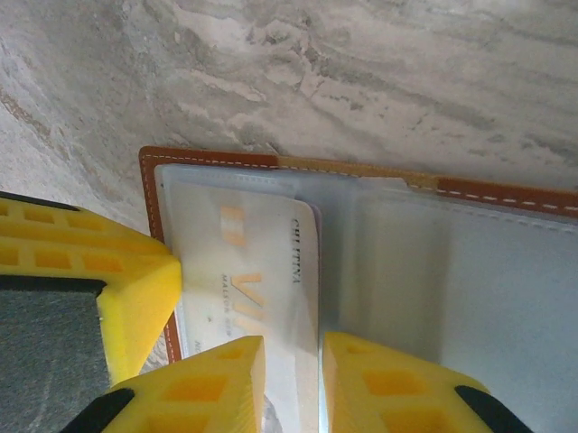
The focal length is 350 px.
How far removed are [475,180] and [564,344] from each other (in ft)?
0.122

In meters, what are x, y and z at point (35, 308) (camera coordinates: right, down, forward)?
(-0.054, 0.020, 0.075)

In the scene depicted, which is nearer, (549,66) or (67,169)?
(549,66)

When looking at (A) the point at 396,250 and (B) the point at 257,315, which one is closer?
(A) the point at 396,250

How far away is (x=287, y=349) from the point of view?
0.341ft

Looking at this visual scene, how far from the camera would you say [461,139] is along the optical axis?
72 millimetres

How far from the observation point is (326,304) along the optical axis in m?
0.096

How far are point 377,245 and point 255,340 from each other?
38mm

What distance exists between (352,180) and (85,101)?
0.118 metres

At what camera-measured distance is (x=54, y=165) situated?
0.172 meters

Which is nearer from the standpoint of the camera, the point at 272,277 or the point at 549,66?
the point at 549,66

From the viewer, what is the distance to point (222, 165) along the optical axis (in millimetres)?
109

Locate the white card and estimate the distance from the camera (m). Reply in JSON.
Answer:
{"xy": [257, 271], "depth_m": 0.102}

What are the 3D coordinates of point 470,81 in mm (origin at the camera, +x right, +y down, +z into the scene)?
(35, -26, 68)

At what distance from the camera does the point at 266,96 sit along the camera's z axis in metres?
0.094

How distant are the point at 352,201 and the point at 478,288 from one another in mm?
34

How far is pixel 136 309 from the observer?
0.094 m

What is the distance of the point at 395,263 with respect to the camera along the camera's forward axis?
8.4cm
